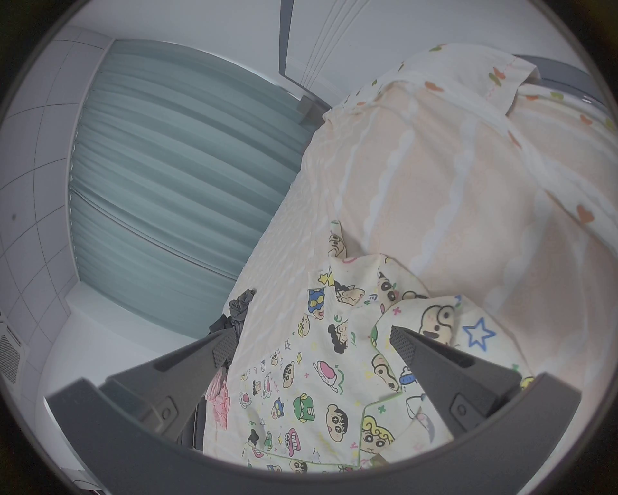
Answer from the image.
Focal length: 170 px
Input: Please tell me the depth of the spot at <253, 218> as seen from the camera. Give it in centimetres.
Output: 144.8
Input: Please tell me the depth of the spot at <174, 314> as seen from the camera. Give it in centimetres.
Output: 180.0
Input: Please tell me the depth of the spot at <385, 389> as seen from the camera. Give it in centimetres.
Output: 12.9
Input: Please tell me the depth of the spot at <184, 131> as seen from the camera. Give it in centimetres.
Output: 95.5
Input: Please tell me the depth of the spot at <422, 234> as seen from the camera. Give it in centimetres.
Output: 14.0
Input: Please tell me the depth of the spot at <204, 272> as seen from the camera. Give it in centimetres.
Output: 160.7
